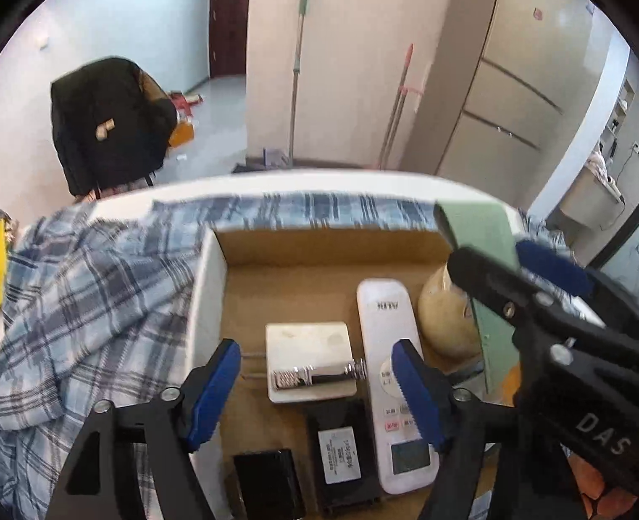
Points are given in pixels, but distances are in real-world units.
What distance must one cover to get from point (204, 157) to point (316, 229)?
1781mm

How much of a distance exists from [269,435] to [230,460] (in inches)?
1.18

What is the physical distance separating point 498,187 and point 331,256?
1262 mm

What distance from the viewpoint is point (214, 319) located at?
0.485ft

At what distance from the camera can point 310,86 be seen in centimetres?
111.3

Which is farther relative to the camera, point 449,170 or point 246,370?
point 449,170

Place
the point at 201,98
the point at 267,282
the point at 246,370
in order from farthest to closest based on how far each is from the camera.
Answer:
the point at 201,98 → the point at 267,282 → the point at 246,370

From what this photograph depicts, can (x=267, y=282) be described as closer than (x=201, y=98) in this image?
Yes

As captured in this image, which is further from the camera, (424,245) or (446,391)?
(424,245)

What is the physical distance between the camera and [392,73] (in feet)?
3.419

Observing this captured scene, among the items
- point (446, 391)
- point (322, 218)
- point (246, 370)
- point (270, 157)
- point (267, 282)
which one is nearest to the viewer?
point (446, 391)

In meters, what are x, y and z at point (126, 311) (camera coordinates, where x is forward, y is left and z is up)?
(0.151, 0.145, -0.036)

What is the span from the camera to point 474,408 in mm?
59

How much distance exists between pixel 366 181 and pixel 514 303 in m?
0.247

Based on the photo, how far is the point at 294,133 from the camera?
1339mm

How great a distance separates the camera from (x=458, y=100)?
2.600ft

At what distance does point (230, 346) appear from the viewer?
0.097 metres

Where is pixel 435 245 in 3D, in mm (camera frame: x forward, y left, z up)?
(196, -94, 13)

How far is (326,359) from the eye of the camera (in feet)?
0.448

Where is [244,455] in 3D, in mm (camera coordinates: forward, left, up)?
(93, 36, -92)

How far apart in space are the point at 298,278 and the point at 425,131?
1.291 meters

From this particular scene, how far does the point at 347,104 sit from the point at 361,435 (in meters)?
1.428

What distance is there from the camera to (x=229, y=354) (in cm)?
9.4
